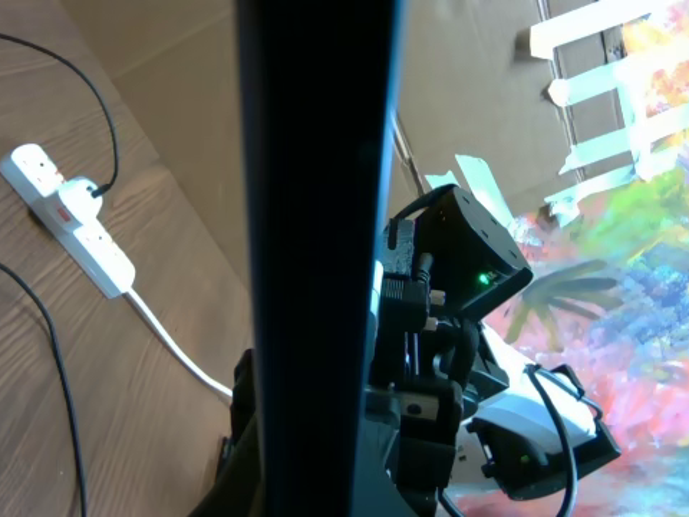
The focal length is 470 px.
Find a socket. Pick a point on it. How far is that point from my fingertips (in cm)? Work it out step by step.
Where the fingertips would meet: at (305, 424), depth ~ 9.5 cm
Socket: at (26, 167), depth ~ 51.2 cm
Forward = object depth - fingertip depth = 51.2 - 9.5 = 41.7 cm
Right of the fingertips ~ -31.2 cm
Down from the fingertips ~ -13.6 cm
Straight-line distance = sqrt(forward**2 + right**2 + down**2) = sqrt(41.7**2 + (-31.2)**2 + (-13.6)**2) = 53.8 cm
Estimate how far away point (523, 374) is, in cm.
36.2
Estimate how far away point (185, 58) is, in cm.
85.4
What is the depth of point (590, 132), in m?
0.905
